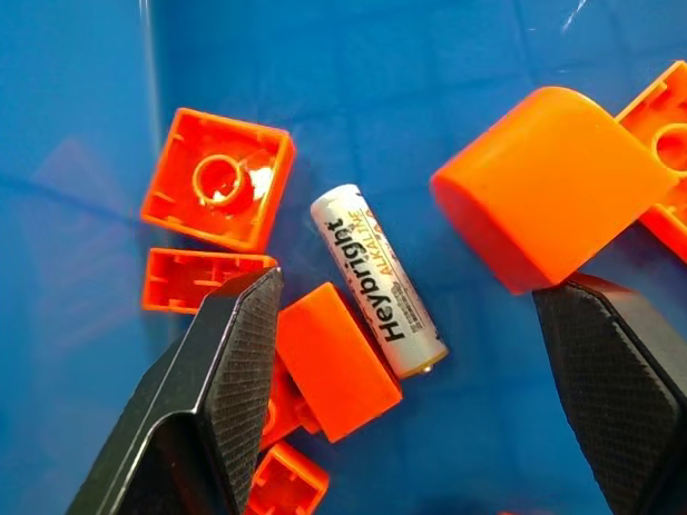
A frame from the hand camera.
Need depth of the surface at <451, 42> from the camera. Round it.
0.13 m
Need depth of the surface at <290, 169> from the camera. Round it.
0.13 m
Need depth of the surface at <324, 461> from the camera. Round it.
0.12 m
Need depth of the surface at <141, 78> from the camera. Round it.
0.14 m
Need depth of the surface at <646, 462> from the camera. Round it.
0.06 m
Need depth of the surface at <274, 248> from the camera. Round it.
0.13 m
